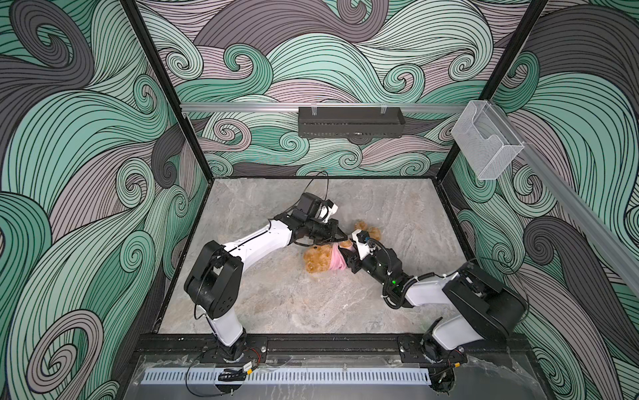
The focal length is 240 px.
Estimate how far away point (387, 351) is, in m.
0.757
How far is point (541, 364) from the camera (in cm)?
71.9
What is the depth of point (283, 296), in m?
0.862
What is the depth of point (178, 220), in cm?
99.9
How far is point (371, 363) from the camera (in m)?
0.729
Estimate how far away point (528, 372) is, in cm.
70.5
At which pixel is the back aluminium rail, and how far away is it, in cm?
(185, 108), 96.3 cm
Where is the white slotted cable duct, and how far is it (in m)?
(419, 375), 0.708 m
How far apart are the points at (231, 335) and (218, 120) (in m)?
0.820
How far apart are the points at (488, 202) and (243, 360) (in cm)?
103.1
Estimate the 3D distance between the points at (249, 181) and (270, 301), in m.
0.607
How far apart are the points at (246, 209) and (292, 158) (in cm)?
32.5
